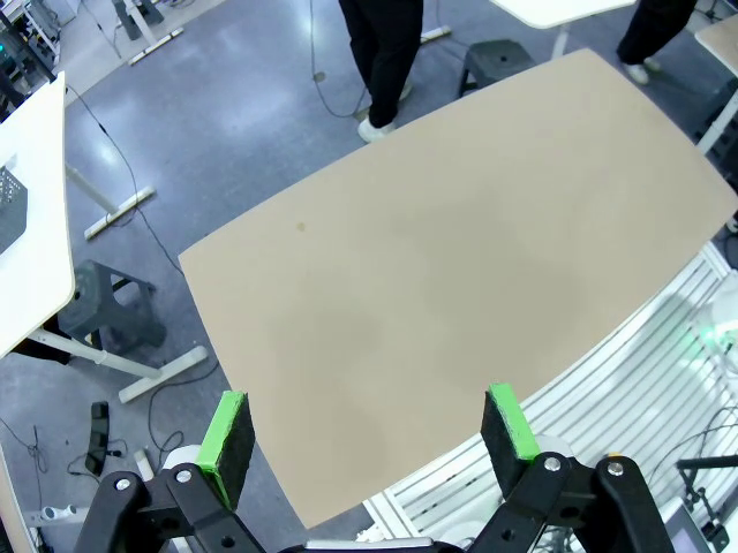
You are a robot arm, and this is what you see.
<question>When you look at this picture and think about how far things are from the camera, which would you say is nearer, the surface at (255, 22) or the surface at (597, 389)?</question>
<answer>The surface at (597, 389).</answer>
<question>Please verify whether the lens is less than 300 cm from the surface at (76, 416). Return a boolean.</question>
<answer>True</answer>
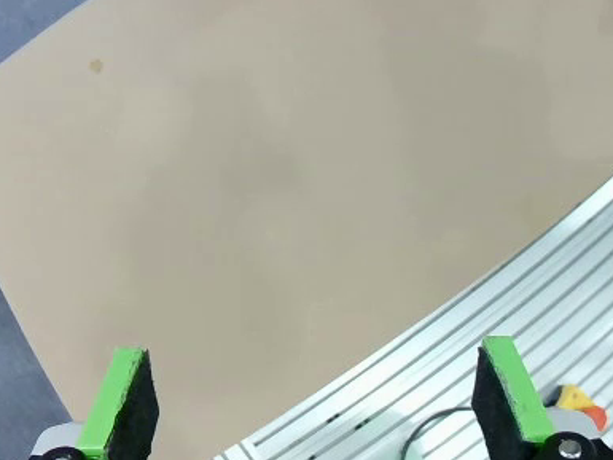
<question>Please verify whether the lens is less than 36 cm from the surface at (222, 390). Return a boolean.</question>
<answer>False</answer>
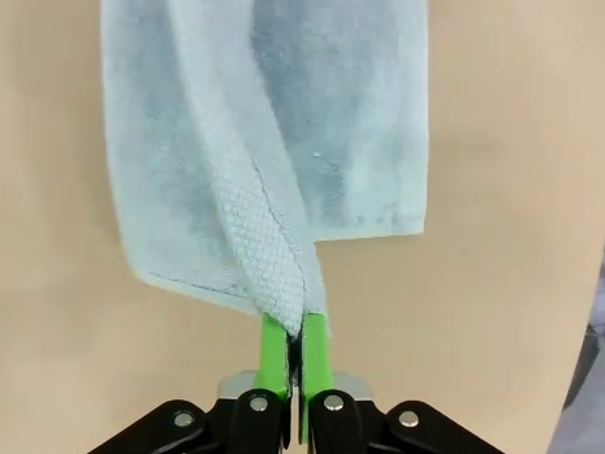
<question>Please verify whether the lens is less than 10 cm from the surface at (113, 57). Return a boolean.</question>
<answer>False</answer>
